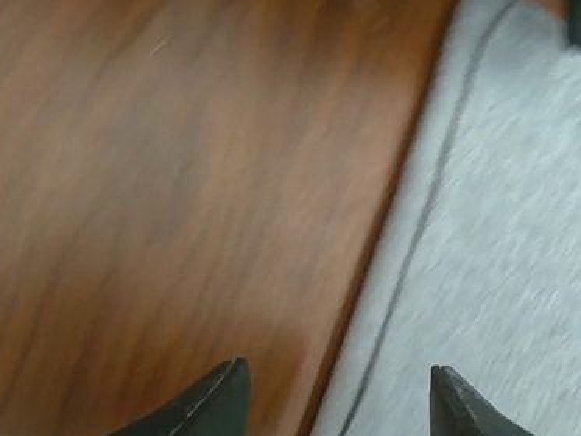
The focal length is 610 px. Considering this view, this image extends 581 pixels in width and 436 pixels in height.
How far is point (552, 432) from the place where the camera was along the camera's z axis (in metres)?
0.211

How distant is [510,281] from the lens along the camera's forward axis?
0.686ft

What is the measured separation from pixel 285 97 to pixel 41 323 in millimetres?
96

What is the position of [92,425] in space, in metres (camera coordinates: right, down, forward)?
(-0.055, 0.059, 0.174)

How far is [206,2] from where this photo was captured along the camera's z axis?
0.622ft

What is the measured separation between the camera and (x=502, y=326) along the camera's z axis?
208mm

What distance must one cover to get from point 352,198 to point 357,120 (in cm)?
2.5

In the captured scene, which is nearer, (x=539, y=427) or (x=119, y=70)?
(x=119, y=70)

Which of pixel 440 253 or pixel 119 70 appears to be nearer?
pixel 119 70

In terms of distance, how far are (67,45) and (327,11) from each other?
0.255 ft

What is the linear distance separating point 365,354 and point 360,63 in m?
0.095

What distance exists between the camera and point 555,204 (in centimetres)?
21.6

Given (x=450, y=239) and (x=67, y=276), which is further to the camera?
(x=450, y=239)

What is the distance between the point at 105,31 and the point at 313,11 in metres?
0.063

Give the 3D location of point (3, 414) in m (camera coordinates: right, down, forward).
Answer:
(-0.076, 0.053, 0.168)

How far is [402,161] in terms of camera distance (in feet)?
0.674

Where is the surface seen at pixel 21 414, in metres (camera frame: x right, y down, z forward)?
(-0.072, 0.053, 0.169)

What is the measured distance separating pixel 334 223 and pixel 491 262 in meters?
0.059

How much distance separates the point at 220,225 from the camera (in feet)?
0.613

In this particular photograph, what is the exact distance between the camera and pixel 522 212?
0.693 feet

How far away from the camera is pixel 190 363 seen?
18.2 centimetres
